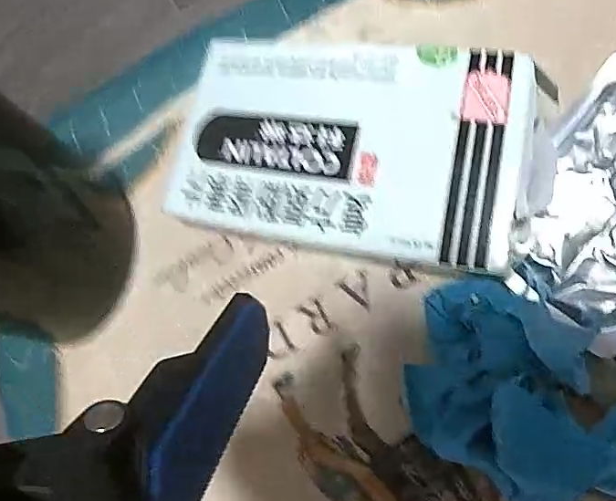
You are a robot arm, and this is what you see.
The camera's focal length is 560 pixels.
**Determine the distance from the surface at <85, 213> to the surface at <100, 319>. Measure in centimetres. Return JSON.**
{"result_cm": 4.4}

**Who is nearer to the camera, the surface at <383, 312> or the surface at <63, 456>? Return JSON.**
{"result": "surface at <63, 456>"}

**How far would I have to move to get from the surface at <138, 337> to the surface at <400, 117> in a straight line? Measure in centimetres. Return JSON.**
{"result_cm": 13.1}

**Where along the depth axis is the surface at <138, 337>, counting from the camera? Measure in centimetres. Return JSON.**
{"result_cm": 21.6}

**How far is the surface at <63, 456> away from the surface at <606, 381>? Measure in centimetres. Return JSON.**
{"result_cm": 15.3}

